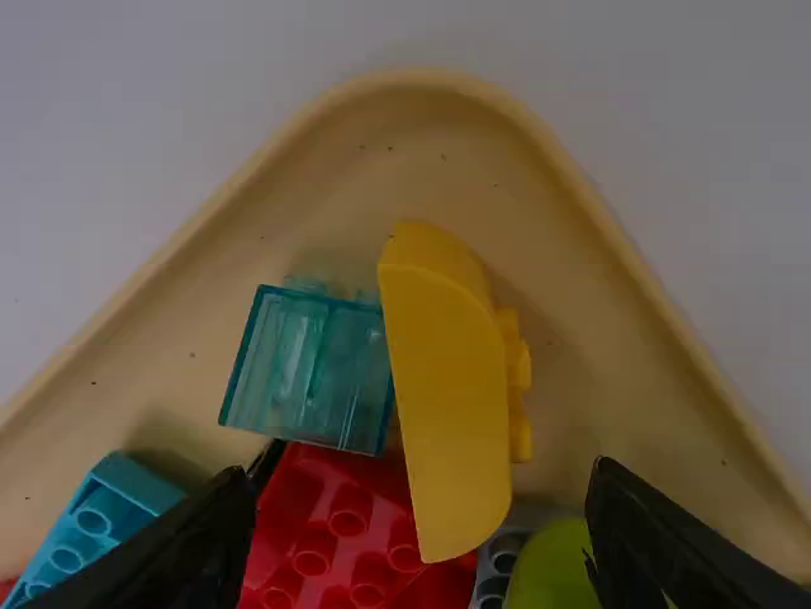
- Estimate the distance from the camera to the translucent teal block seen at (311, 377).
a) 16.9 centimeters b) 28.0 centimeters c) 46.2 centimeters d) 10.2 centimeters
- d) 10.2 centimeters
- Looking at the image, how far left or right of the fingertips is the yellow curved block seen at (458, 349)?
- 0.7 centimeters to the right
- How far is the translucent teal block seen at (311, 377) displaced sideways from the gripper fingers?
a) 2.2 centimeters to the left b) 2.2 centimeters to the right
- a) 2.2 centimeters to the left
- In this wrist-cam shot, should you move up or down to point straight at the translucent teal block seen at (311, 377)?
a) up b) down
- a) up
